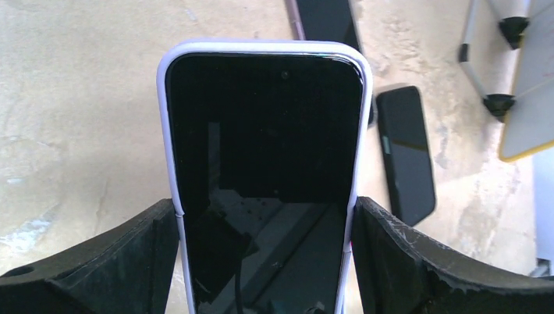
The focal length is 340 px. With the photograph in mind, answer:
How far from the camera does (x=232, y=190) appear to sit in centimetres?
13.3

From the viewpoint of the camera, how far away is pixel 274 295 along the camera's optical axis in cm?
15.8

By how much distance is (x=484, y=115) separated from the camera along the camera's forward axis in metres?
0.506

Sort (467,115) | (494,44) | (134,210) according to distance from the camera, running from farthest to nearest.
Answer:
1. (494,44)
2. (467,115)
3. (134,210)

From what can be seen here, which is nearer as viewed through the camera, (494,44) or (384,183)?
(384,183)

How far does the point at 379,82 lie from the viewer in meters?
0.349

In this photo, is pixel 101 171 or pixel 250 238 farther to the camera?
pixel 101 171

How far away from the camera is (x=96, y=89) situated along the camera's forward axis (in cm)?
19.3

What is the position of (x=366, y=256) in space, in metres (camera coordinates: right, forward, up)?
(0.032, 0.121, -0.036)

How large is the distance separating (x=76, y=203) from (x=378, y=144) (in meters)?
0.272

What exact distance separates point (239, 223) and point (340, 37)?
22.2cm

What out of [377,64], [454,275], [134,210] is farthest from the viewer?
[377,64]

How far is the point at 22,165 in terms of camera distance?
17.4 cm

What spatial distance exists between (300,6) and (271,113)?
0.615 ft

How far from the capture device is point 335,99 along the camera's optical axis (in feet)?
0.378

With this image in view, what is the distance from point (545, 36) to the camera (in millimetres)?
479

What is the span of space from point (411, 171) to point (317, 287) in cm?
25.1

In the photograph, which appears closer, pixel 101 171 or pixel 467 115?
pixel 101 171

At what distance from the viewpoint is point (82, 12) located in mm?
188

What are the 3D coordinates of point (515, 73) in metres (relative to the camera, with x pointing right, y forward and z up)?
(0.384, 0.522, 0.134)

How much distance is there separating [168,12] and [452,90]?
384mm

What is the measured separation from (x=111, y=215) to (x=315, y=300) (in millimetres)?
126

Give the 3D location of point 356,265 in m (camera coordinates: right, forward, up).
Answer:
(0.032, 0.136, -0.044)
